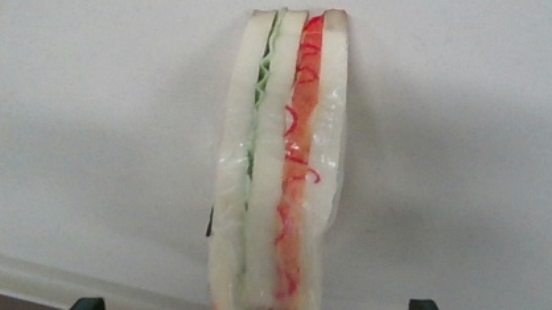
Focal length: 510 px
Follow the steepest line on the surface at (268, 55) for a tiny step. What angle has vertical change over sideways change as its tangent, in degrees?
approx. 59 deg
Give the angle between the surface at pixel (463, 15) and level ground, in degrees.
approx. 0 deg
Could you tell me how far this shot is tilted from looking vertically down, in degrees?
approx. 20 deg
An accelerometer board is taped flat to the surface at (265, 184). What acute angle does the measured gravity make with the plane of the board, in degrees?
approx. 58 deg
